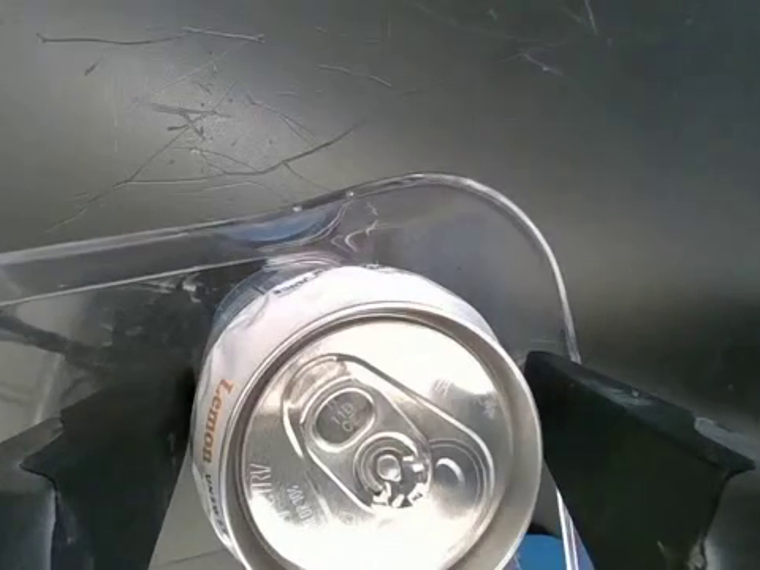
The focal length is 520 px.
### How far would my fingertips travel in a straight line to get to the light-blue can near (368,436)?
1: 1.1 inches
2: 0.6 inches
1

